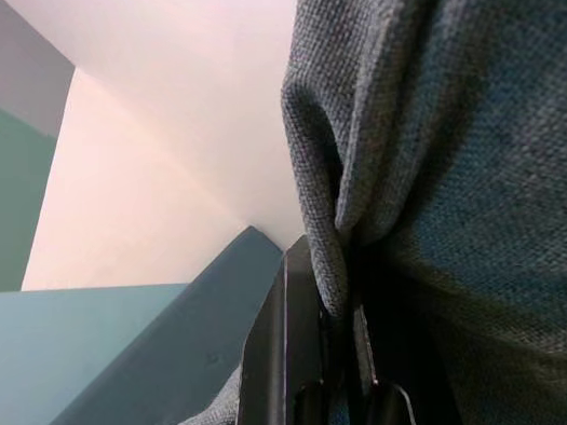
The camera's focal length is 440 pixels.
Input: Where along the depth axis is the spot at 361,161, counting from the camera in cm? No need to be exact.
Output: 6 cm
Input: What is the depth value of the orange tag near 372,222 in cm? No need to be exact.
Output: Not visible
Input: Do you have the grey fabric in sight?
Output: Yes
